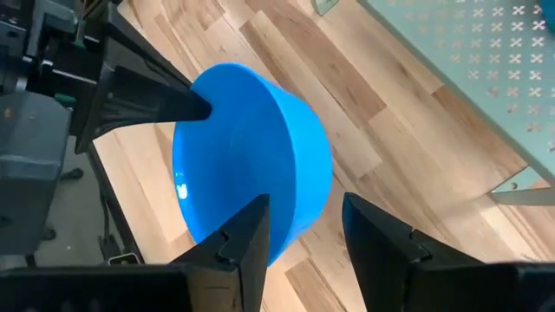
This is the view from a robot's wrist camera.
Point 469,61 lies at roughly 19 cm from the camera.
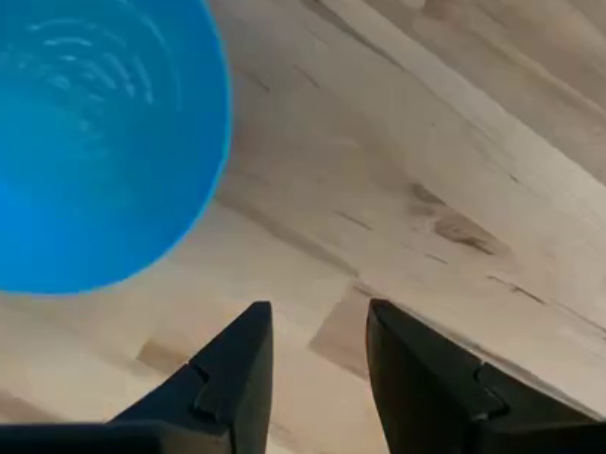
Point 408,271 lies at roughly 22 cm from the camera.
